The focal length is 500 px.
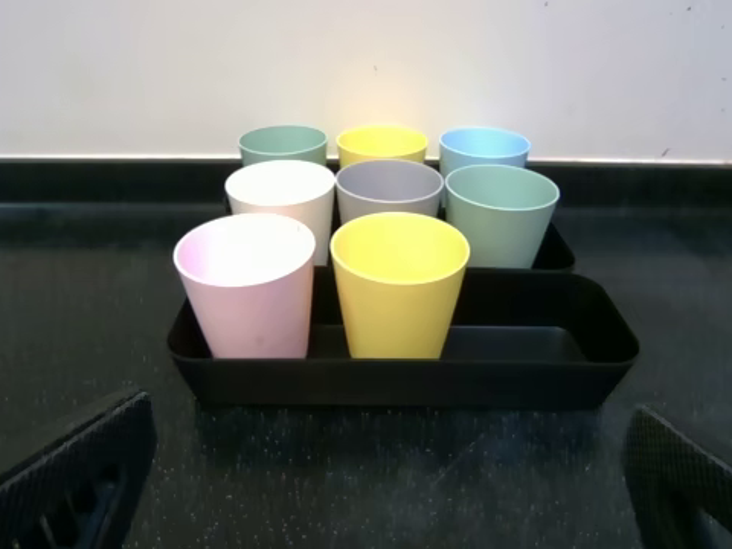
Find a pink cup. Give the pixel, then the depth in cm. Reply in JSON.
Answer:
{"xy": [247, 285], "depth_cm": 23.7}

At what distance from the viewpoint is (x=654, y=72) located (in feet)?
1.45

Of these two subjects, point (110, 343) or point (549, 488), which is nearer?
point (549, 488)

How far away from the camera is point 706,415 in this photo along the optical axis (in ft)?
0.93

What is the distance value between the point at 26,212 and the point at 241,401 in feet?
1.17

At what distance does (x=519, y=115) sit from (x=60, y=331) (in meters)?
0.42

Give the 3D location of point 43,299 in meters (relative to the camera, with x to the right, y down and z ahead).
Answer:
(-0.244, 0.019, 0.369)

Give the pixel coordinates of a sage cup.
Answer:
(281, 145)

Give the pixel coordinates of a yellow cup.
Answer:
(398, 282)

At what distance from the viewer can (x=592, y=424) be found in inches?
10.93

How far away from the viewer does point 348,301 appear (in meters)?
0.26

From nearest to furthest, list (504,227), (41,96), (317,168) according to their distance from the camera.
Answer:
(504,227) < (317,168) < (41,96)

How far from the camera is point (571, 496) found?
0.789ft

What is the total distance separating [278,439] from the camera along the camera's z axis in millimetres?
268

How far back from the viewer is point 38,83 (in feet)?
1.45

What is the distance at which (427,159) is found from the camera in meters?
0.48

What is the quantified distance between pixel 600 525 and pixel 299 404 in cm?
16.1

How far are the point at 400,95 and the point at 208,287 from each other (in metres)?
0.29

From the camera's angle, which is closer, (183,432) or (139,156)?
(183,432)

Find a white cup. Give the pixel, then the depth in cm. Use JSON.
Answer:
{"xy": [281, 199], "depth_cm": 33.8}

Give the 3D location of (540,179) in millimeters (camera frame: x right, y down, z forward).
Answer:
(122, -67, 346)
